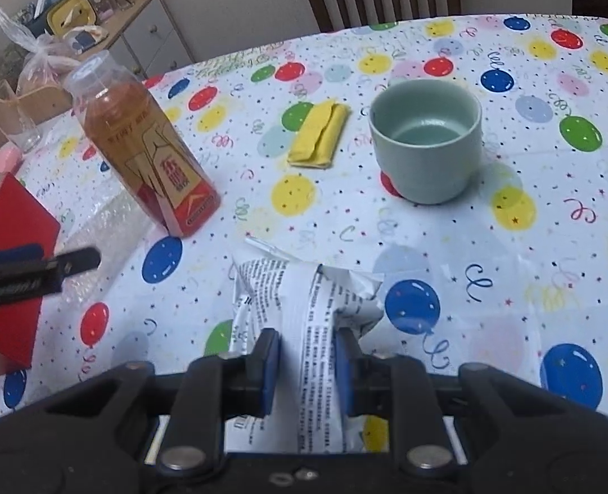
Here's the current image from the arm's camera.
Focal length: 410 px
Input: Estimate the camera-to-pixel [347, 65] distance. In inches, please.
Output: about 19.6 in
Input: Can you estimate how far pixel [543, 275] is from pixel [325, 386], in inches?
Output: about 8.9 in
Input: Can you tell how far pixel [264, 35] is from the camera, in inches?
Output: about 48.5 in
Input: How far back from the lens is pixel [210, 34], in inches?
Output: about 48.2 in
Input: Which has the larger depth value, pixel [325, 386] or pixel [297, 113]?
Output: pixel [297, 113]
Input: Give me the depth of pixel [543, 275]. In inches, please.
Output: about 10.7 in
